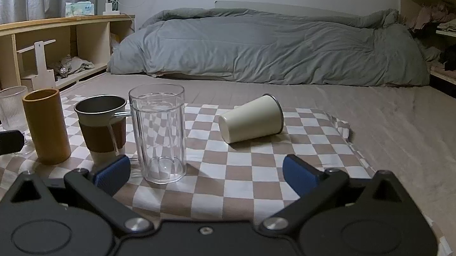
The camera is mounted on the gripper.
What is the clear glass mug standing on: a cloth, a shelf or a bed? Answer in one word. Cloth
What's the cream cup at (x=250, y=120)'s width? About 6.7 cm.
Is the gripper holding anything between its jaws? No, the gripper's jaws are open and empty.
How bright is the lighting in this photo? The lighting is soft and somewhat dim, but the main objects are easy to see.
